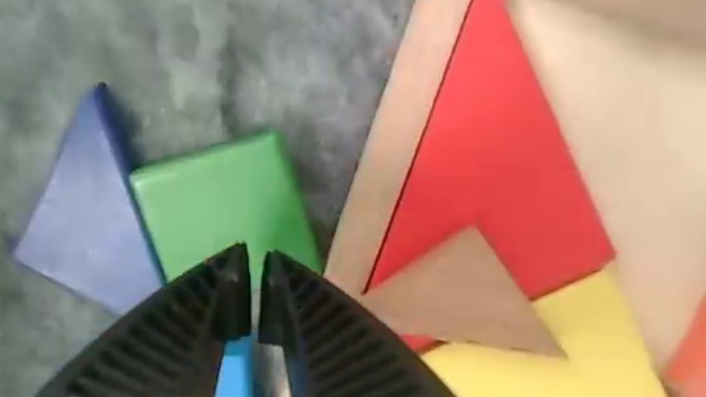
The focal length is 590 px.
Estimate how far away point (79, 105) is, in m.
0.137
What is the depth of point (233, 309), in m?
0.111
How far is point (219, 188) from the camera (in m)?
0.134
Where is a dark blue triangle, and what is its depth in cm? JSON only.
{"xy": [84, 211], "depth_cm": 13.9}
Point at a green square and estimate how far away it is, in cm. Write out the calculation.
Position in the image: (215, 202)
Endpoints: (150, 243), (301, 197)
Size in pixels = sqrt((301 - 150)^2 + (243 - 197)^2) = 158 px
Physical size ≈ 3.7 cm
Distance from the camera = focal length * physical size / size in pixels = 590 * 3.7 / 158 = 13.8 cm
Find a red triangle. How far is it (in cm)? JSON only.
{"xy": [497, 172], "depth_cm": 13.0}
